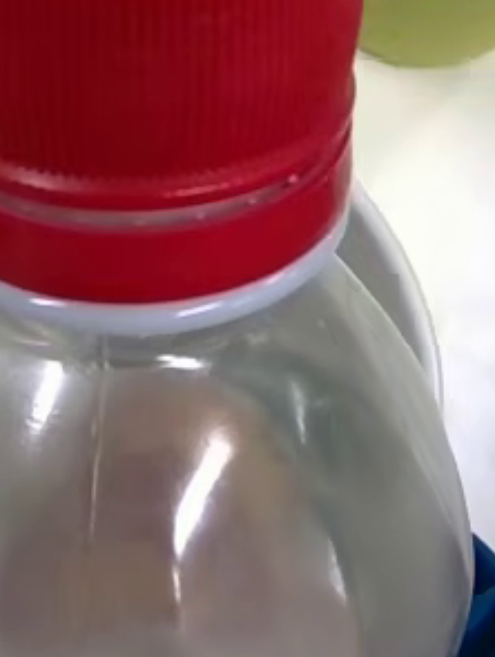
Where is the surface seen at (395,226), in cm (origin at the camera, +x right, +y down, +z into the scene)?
(8.6, -6.1, 52.0)

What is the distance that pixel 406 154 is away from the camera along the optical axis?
0.522 metres

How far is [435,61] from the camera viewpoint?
0.508m

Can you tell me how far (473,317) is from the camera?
1.720ft

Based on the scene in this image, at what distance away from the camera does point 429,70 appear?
0.525 m

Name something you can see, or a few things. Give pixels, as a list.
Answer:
- plastic bottle (141,448)

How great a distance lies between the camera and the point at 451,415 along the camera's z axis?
521mm

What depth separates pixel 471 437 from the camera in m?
0.522

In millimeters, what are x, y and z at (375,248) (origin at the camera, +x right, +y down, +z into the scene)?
(41, -26, 287)

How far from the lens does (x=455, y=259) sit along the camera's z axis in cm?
52.4

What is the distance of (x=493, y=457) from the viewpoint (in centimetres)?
52.3
